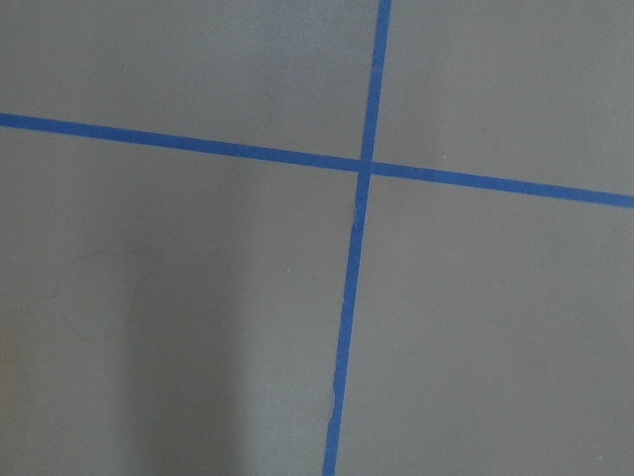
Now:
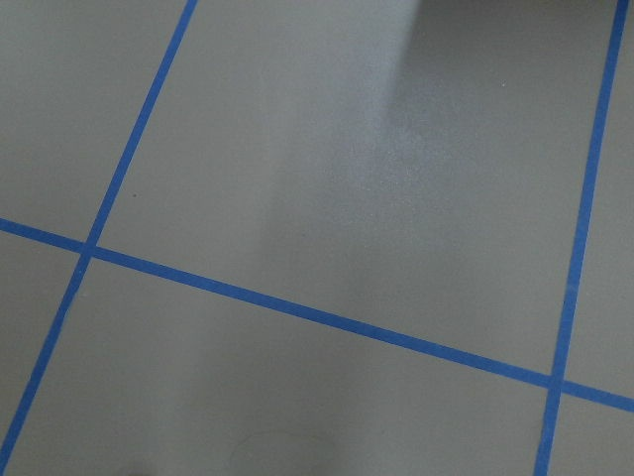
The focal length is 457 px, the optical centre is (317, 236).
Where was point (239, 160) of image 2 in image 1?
out of view
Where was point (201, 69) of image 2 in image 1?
out of view
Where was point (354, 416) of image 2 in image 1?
[174, 227]
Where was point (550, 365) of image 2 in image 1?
[359, 149]
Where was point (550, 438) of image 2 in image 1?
[362, 217]
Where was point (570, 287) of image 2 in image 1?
[374, 69]
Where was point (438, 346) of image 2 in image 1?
[249, 147]
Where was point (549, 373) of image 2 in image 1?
[358, 157]
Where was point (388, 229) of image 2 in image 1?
[183, 32]
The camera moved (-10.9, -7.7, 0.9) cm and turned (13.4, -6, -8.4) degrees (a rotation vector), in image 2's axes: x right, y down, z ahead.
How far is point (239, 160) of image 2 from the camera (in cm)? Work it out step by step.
Same point in image 1: out of view, so can't triangulate
Depth by eye: about 40.8 cm
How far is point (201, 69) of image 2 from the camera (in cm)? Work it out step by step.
Same point in image 1: out of view, so can't triangulate
Depth by eye: about 42.8 cm
